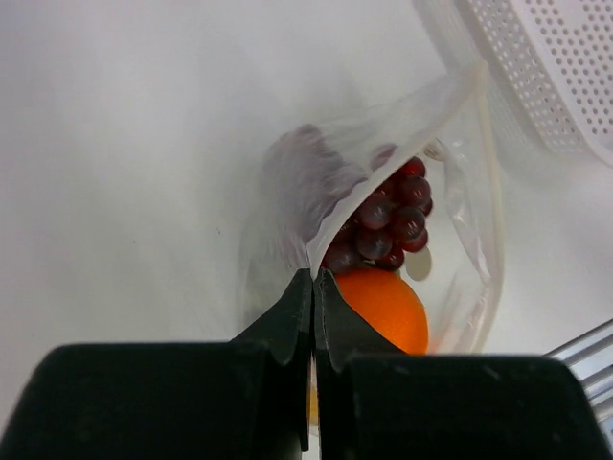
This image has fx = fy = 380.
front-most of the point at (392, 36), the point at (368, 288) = The point at (368, 288)
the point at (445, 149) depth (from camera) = 15.3 inches
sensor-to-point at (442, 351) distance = 15.5 inches
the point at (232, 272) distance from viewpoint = 15.1 inches
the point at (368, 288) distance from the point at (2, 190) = 15.2 inches
